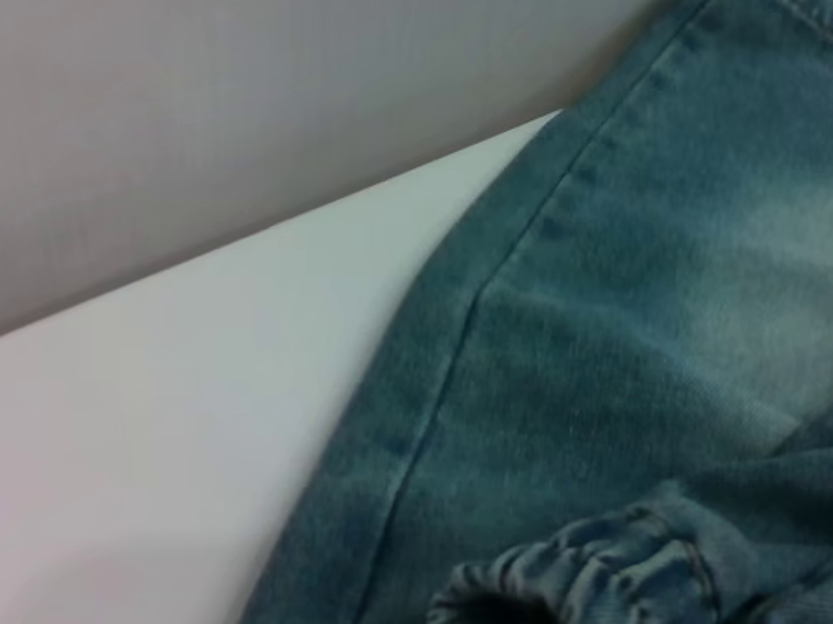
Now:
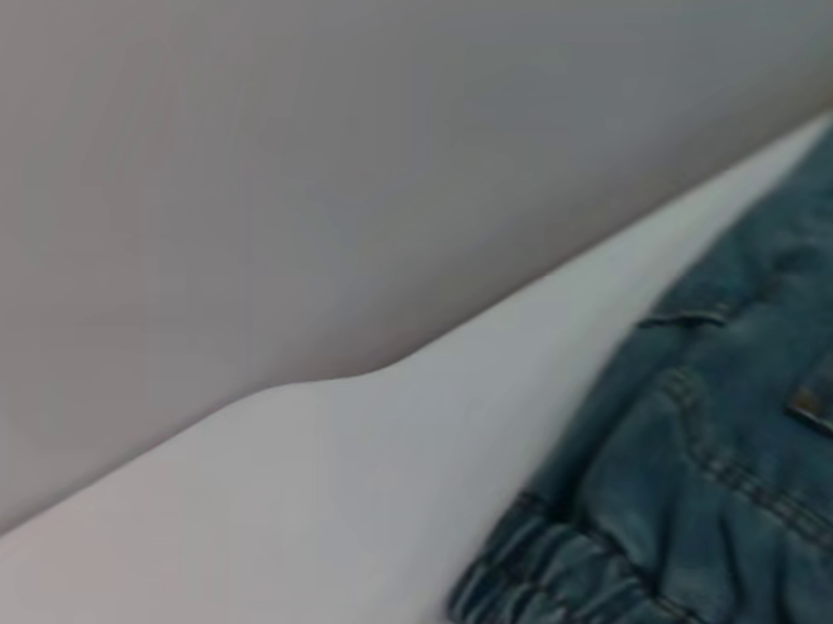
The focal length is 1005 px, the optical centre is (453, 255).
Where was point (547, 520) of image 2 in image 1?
out of view
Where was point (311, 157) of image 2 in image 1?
out of view
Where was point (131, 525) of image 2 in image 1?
out of view
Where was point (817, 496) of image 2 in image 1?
out of view
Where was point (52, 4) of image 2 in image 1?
out of view
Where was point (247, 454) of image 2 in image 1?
out of view
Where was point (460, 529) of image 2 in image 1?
out of view
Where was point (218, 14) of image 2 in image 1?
out of view
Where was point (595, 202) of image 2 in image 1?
[153, 200]
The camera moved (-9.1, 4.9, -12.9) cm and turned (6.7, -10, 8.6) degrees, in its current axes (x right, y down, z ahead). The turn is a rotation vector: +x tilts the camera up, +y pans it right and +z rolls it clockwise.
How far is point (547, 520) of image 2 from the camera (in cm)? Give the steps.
In image 1: out of view, so can't triangulate
Estimated depth ≈ 29.1 cm
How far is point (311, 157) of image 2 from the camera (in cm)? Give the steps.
In image 1: out of view, so can't triangulate
Estimated depth ≈ 31.8 cm
